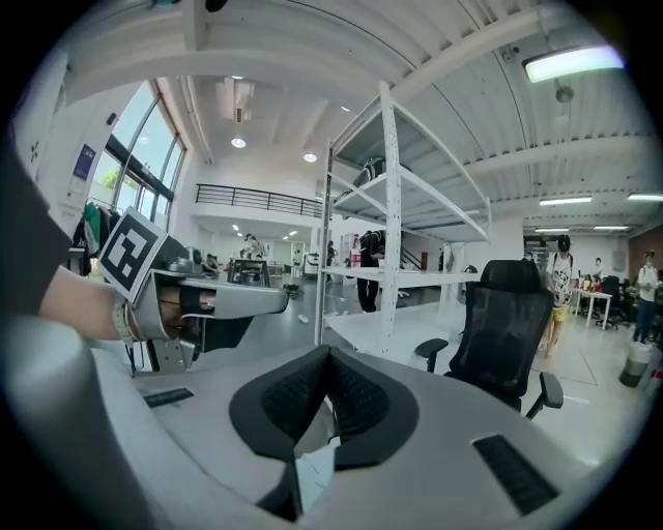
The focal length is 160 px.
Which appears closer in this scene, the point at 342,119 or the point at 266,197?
the point at 342,119

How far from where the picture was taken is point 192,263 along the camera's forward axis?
5.34 inches

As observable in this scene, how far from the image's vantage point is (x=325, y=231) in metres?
1.025

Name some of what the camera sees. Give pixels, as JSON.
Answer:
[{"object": "black office chair", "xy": [507, 317]}]

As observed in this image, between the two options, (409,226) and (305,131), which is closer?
(409,226)

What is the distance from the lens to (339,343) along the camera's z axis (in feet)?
4.702

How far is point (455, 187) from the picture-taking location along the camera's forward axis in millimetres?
1214

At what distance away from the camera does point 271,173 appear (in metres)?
5.868

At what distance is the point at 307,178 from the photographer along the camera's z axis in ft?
21.066

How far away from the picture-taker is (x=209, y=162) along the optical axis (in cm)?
486.1

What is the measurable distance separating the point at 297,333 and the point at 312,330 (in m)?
0.176

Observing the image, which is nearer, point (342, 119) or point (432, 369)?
point (432, 369)

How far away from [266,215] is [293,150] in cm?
334.3

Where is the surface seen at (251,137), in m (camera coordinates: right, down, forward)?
(-3.178, -5.011, 4.732)

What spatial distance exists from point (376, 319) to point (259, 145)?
25.480 feet

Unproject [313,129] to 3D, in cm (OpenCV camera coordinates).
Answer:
(-71.3, -512.0, 484.4)

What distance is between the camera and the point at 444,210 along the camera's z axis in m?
0.874

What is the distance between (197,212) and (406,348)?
291.52 inches
